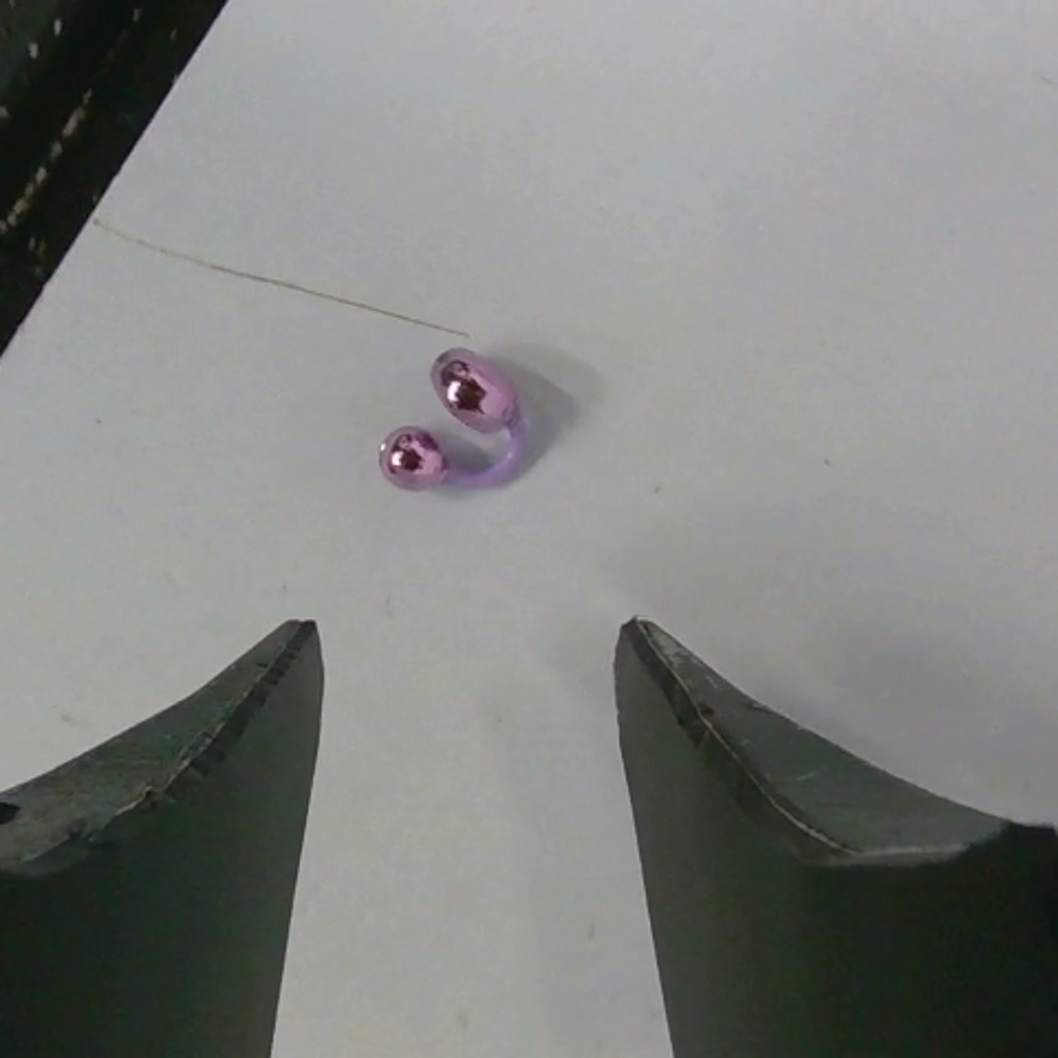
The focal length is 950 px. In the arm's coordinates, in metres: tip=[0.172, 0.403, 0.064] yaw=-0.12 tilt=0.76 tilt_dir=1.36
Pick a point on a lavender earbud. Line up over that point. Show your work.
Lavender earbud: at (472, 386)
Spot straight below the gripper: (447, 585)
Error right in the image ≈ 0.004 m
Error up in the image ≈ 0.041 m
Image right, in the arm's axes = (cos(yaw), sin(yaw)) = (cos(-0.12), sin(-0.12)) = (0.993, -0.120)
Image up, in the arm's axes = (-sin(yaw), cos(yaw)) = (0.120, 0.993)
Move = error right × image right + error up × image up = 0.004 × (0.993, -0.120) + 0.041 × (0.120, 0.993) = (0.009, 0.040) m
Goal = tip + move = (0.172, 0.403) + (0.009, 0.040) = (0.181, 0.443) m
Length of the move = √(0.009² + 0.040²) = 0.041 m
Lined up before moving (within 0.02 m)? 0.041 ≥ 0.02, so no
